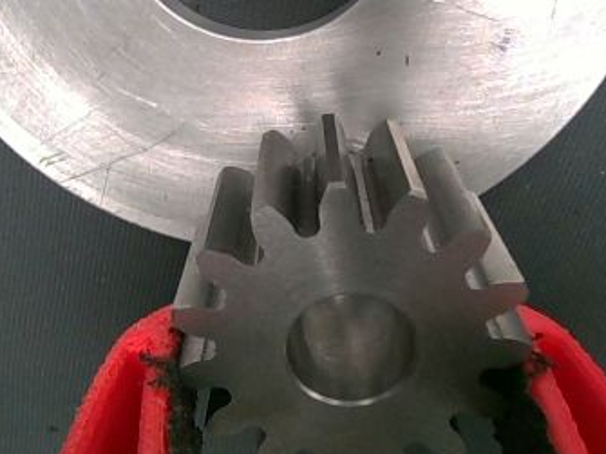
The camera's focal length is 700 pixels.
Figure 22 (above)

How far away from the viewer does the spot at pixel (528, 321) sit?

roughly 8.4 cm

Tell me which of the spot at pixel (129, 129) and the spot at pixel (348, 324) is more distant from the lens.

the spot at pixel (129, 129)

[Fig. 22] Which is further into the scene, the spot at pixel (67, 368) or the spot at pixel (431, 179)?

the spot at pixel (67, 368)

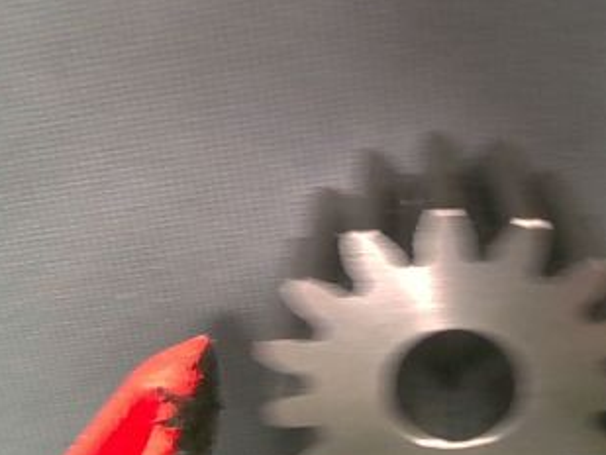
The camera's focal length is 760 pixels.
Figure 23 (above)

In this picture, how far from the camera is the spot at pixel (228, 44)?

roughly 9.2 cm

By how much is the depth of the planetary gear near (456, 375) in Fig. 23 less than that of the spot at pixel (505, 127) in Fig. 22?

3.7 cm

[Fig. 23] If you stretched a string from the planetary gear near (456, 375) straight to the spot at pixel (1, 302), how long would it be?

roughly 6.5 cm

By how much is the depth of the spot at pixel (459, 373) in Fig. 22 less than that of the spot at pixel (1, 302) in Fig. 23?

2.8 cm

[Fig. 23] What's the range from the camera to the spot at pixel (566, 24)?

roughly 8.7 cm

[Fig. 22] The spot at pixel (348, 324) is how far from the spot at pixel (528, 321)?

roughly 2.1 cm

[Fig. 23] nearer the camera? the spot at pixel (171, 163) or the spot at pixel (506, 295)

the spot at pixel (506, 295)

